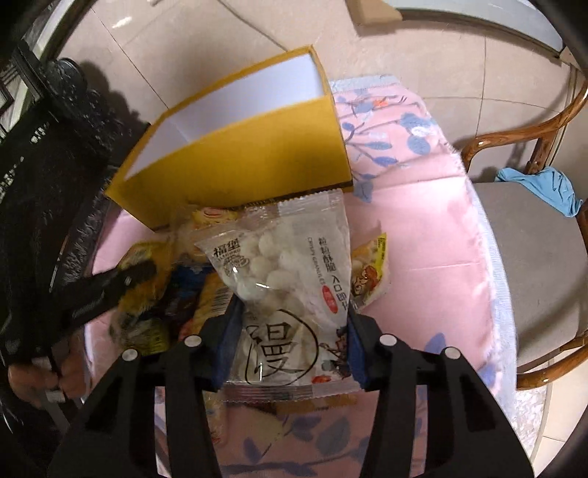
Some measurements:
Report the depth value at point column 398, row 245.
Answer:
About 20.0 cm.
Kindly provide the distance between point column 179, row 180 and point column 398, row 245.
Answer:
Close to 24.8 cm.
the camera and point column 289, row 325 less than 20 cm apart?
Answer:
Yes.
